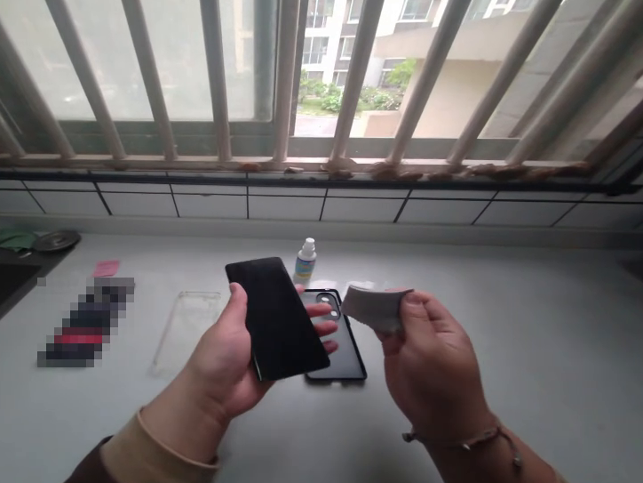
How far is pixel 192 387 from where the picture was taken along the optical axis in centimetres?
24.3

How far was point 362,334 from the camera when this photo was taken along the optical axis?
459 mm

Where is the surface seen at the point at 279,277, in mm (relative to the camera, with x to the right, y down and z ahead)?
(-53, 58, 350)

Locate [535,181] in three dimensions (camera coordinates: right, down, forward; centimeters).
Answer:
(36.0, -14.3, 59.1)

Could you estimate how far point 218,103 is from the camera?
1.288 feet

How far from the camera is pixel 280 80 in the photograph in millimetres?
391

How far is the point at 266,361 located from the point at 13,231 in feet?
2.085

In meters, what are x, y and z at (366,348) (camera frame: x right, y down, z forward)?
(0.055, 0.191, 0.437)

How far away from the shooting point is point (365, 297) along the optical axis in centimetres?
33.2

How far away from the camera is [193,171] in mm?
476

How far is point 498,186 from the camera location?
59.5 centimetres

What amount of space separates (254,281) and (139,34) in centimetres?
46.7

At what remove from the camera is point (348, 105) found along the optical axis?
43.3 cm

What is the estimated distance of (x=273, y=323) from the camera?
307 millimetres

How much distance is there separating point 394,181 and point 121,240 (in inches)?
22.99

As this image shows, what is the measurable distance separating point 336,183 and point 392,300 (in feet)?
1.015
